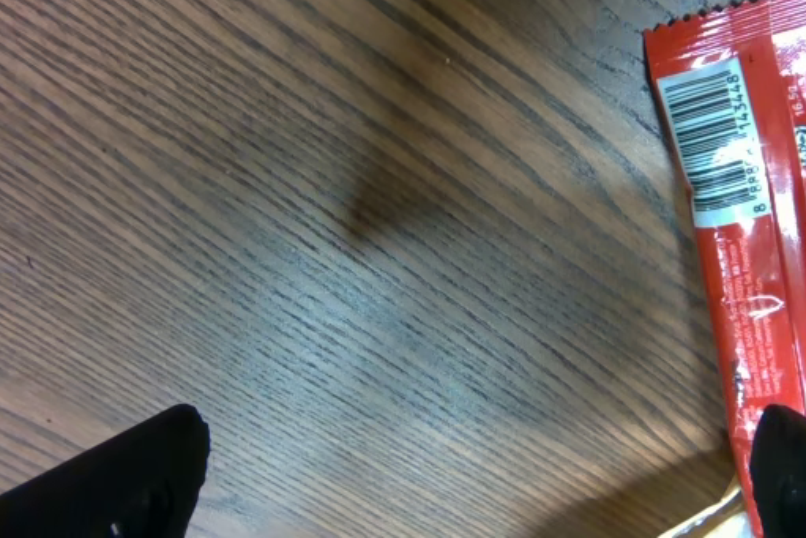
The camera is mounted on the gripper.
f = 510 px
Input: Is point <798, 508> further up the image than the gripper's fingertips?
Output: No.
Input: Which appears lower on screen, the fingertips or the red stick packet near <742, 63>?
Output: The fingertips are lower in the image.
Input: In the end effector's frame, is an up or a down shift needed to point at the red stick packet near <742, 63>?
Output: You'd move up.
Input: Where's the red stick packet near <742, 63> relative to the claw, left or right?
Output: Right, no doubt.
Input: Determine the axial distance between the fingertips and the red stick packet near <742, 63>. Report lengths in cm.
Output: Roughly 3.8 centimetres.
